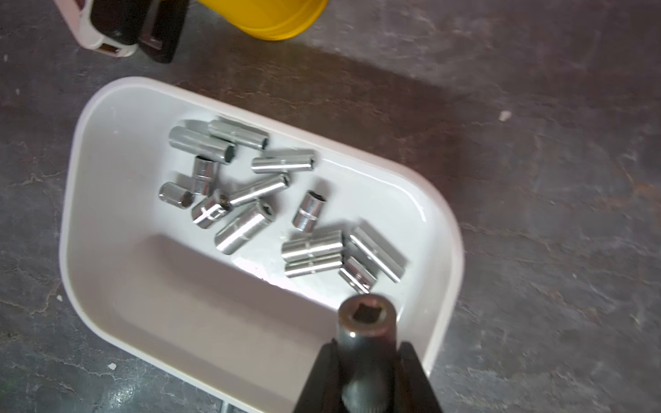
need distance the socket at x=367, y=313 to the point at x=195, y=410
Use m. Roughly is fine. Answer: 0.30
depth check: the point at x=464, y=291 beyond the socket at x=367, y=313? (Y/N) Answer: Y
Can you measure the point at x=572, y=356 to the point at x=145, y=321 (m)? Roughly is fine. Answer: 0.31
